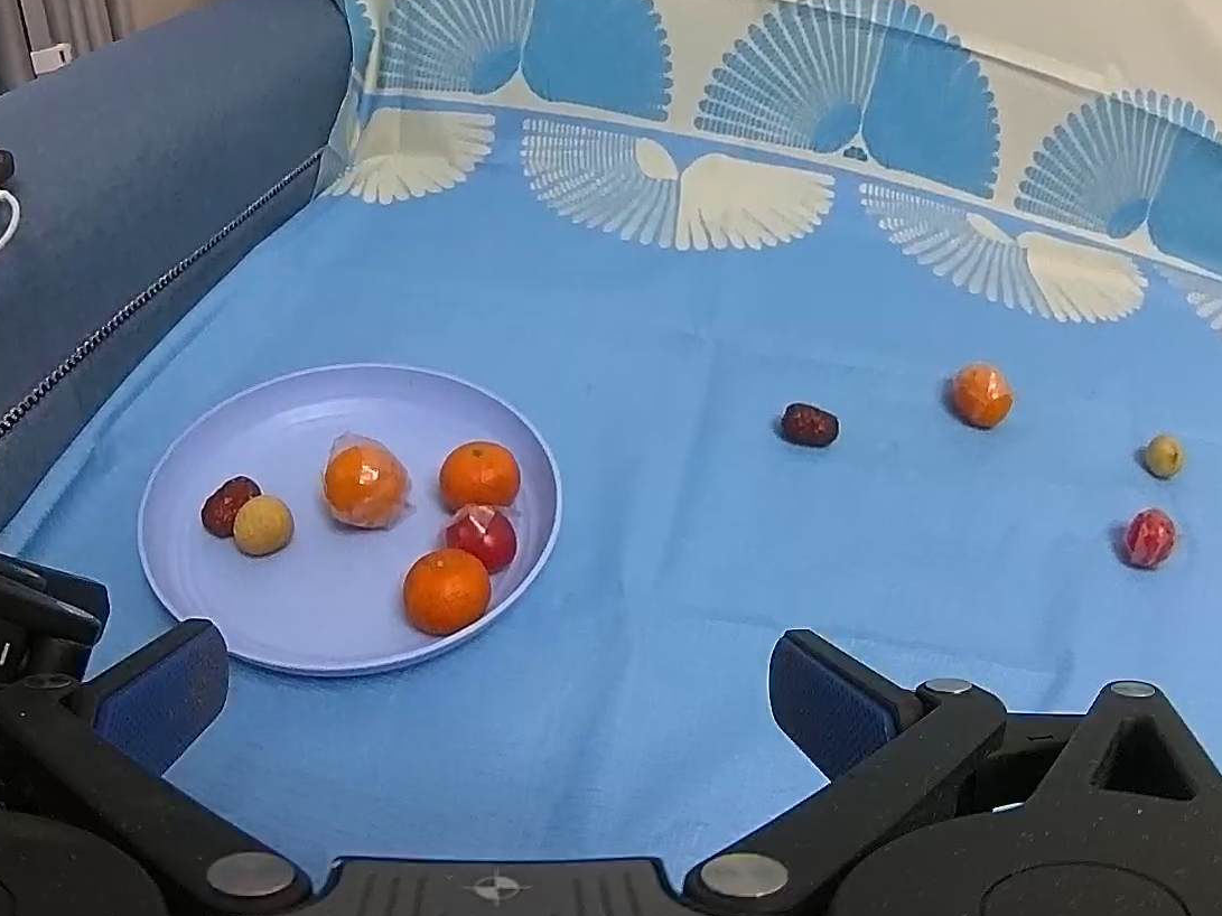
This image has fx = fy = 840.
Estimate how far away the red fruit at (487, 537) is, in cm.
36.7
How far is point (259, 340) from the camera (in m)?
0.523
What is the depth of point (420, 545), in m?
0.387
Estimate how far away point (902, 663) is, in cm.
32.9
